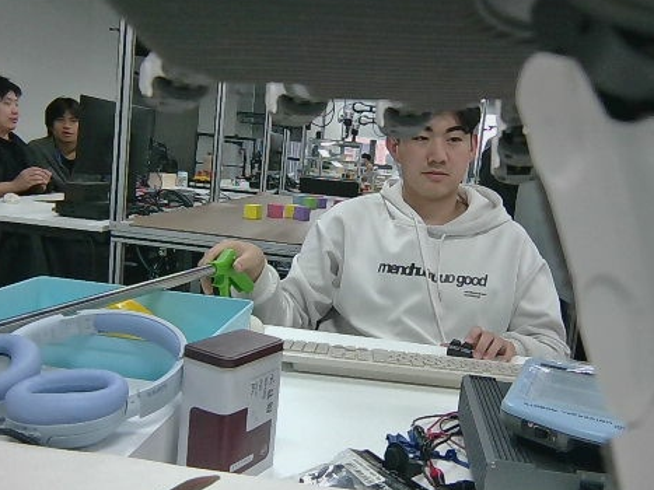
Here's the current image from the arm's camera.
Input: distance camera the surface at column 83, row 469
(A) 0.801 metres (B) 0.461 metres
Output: (B)
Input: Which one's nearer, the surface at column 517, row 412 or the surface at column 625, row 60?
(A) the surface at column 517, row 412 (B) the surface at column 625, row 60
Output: (B)
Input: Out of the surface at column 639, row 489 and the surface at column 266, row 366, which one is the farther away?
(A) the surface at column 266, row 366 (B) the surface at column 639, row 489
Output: (A)
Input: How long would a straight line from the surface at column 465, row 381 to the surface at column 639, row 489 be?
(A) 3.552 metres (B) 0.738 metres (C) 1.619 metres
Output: (B)
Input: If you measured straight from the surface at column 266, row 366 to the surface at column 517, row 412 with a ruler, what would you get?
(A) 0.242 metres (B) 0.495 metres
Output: (A)
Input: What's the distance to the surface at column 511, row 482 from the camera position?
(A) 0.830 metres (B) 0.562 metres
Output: (B)
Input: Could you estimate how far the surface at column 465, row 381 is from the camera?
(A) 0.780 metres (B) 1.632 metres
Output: (A)
